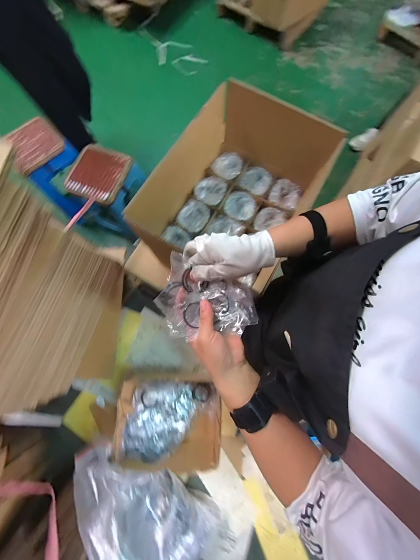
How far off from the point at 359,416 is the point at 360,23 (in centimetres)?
286.8

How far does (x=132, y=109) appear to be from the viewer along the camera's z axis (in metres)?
1.460

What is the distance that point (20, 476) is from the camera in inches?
16.16

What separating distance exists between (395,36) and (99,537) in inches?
122.35

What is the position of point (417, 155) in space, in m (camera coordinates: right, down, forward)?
(0.814, -0.491, 0.804)

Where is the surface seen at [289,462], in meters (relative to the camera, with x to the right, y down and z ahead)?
(0.105, 0.240, 0.269)

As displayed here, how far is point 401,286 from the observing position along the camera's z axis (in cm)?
17.8

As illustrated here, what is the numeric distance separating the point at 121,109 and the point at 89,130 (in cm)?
27.2

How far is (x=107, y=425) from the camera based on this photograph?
1.520ft

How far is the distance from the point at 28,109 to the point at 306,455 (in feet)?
8.943

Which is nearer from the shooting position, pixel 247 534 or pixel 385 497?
pixel 385 497

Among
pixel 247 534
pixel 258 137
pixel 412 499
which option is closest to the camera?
pixel 412 499

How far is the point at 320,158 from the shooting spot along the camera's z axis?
582 mm

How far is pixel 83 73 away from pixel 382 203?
1747 millimetres

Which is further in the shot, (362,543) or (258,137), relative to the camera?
(258,137)

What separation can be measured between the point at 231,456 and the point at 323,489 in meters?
0.302

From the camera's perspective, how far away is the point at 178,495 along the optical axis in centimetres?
40.1

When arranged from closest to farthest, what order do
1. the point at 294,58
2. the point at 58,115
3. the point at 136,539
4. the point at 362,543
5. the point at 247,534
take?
the point at 362,543 < the point at 136,539 < the point at 247,534 < the point at 58,115 < the point at 294,58

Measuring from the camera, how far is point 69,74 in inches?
46.67

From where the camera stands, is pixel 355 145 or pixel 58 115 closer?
pixel 58 115

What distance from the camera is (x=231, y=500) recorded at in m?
0.445

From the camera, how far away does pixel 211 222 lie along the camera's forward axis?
66.1cm

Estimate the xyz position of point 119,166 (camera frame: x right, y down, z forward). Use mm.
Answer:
(-458, -577, 1039)
